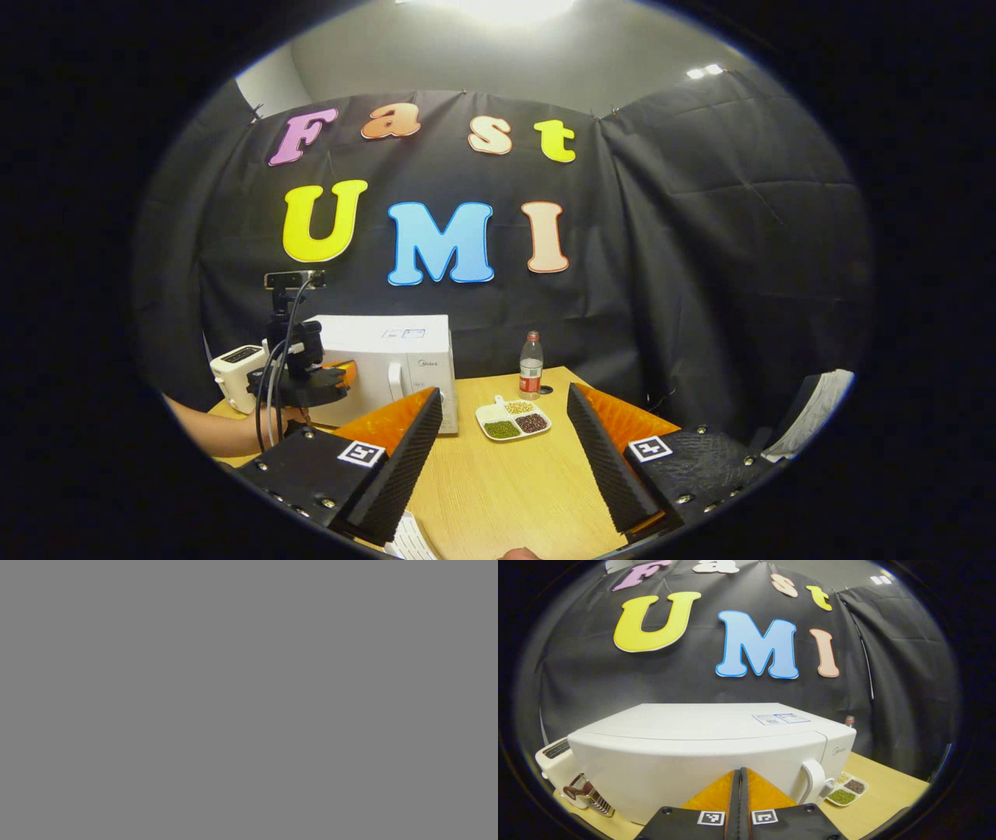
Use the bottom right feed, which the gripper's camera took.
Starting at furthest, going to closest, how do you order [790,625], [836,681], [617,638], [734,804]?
[836,681]
[790,625]
[617,638]
[734,804]

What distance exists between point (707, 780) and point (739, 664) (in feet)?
1.560

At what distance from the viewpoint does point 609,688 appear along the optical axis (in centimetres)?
35.3

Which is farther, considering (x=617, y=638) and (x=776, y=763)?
(x=617, y=638)

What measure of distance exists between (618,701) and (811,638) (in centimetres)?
91.1

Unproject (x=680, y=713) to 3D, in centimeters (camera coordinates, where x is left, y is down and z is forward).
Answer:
(12.4, 3.0, 25.7)

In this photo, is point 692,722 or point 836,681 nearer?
point 692,722

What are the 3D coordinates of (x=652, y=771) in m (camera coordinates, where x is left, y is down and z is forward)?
(0.094, 0.083, 0.112)

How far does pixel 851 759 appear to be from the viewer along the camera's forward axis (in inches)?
19.47

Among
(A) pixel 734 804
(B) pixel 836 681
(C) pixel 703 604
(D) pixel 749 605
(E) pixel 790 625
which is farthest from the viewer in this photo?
(B) pixel 836 681

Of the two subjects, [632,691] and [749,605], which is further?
[749,605]

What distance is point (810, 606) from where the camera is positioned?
687mm

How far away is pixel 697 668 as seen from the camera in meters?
0.485

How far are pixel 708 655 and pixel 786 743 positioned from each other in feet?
1.487

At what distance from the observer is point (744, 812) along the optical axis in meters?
0.068

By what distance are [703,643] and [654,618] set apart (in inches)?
9.22

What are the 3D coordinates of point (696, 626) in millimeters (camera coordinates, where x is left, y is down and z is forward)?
(185, -311, 467)

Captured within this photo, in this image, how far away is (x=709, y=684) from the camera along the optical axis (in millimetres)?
505

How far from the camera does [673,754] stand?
11.7 cm

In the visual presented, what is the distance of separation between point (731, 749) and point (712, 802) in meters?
0.061

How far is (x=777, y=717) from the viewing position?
0.864 ft

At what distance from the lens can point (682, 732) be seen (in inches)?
6.51

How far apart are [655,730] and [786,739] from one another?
16.4 centimetres
